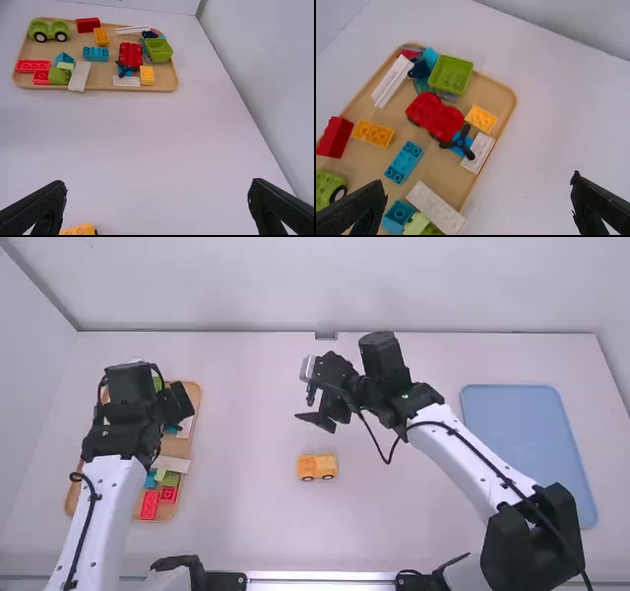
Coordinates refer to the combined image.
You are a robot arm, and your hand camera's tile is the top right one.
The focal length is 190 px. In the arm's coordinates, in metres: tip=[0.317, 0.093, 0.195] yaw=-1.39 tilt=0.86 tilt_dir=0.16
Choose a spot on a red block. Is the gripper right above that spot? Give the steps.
Red block: pixel (334, 137)
Going straight down, the gripper lands at: (475, 197)
Offset right in the image ≈ -0.224 m
Offset up in the image ≈ 0.088 m
Image right, in the arm's axes = (cos(yaw), sin(yaw)) = (cos(-1.39), sin(-1.39)) = (0.180, -0.984)
Image up, in the arm's axes = (-sin(yaw), cos(yaw)) = (0.984, 0.180)
Move = offset right × image right + offset up × image up = -0.224 × (0.180, -0.984) + 0.088 × (0.984, 0.180) = (0.046, 0.236) m
Goal = tip + move = (0.317, 0.093) + (0.046, 0.236) = (0.363, 0.329) m
Distance to move = √(0.046² + 0.236²) = 0.240 m
Lined up (within 0.02 m)? 0.240 ≥ 0.02, so no
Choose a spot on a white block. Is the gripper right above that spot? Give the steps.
White block: pixel (478, 153)
Going straight down, the gripper lands at: (475, 197)
Offset right in the image ≈ 0.005 m
Offset up in the image ≈ 0.068 m
Image right, in the arm's axes = (cos(yaw), sin(yaw)) = (cos(-1.39), sin(-1.39)) = (0.180, -0.984)
Image up, in the arm's axes = (-sin(yaw), cos(yaw)) = (0.984, 0.180)
Move = offset right × image right + offset up × image up = 0.005 × (0.180, -0.984) + 0.068 × (0.984, 0.180) = (0.068, 0.007) m
Goal = tip + move = (0.317, 0.093) + (0.068, 0.007) = (0.385, 0.100) m
Distance to move = √(0.068² + 0.007²) = 0.068 m
Lined up (within 0.02 m)? 0.068 ≥ 0.02, so no
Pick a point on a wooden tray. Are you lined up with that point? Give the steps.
Wooden tray: pixel (500, 93)
Going straight down, the gripper lands at: (475, 197)
Offset right in the image ≈ 0.048 m
Offset up in the image ≈ 0.184 m
Image right, in the arm's axes = (cos(yaw), sin(yaw)) = (cos(-1.39), sin(-1.39)) = (0.180, -0.984)
Image up, in the arm's axes = (-sin(yaw), cos(yaw)) = (0.984, 0.180)
Move = offset right × image right + offset up × image up = 0.048 × (0.180, -0.984) + 0.184 × (0.984, 0.180) = (0.190, -0.014) m
Goal = tip + move = (0.317, 0.093) + (0.190, -0.014) = (0.507, 0.079) m
Distance to move = √(0.190² + (-0.014)²) = 0.191 m
Lined up (within 0.02 m)? 0.191 ≥ 0.02, so no
